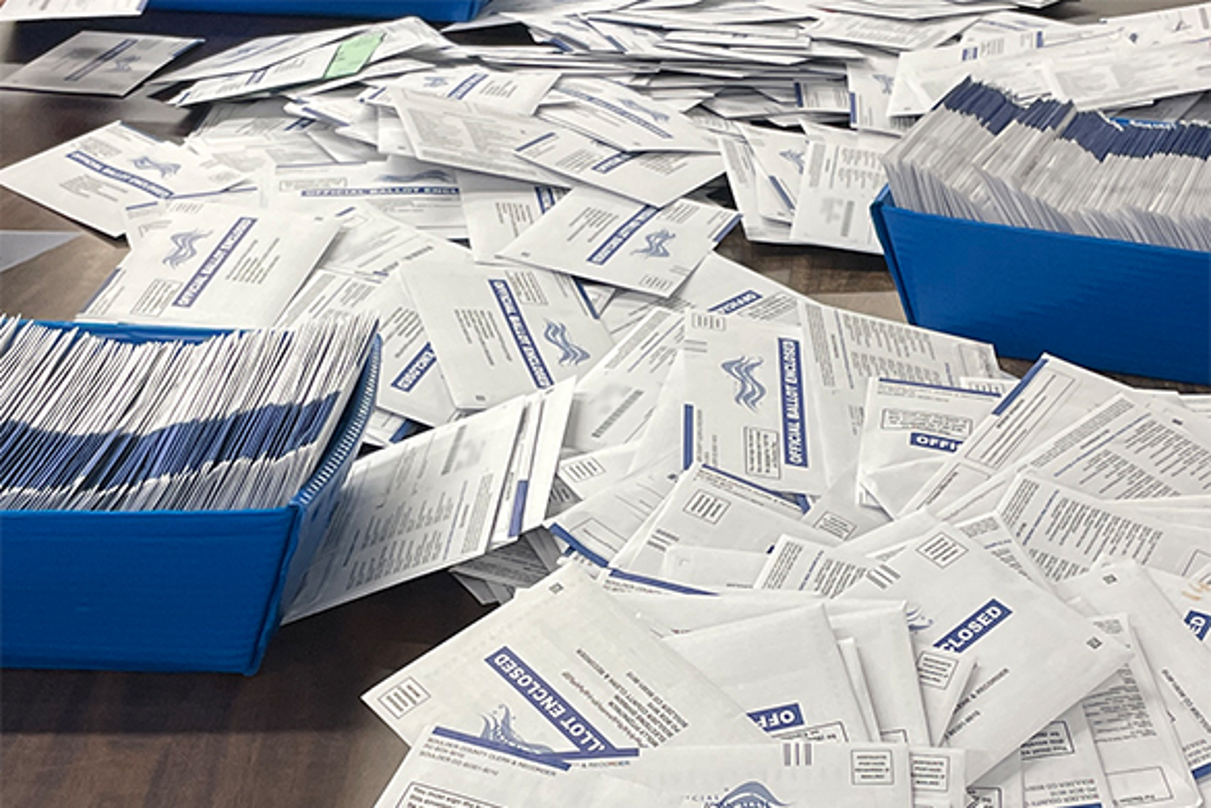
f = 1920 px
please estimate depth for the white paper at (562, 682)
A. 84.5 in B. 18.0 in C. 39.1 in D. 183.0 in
C
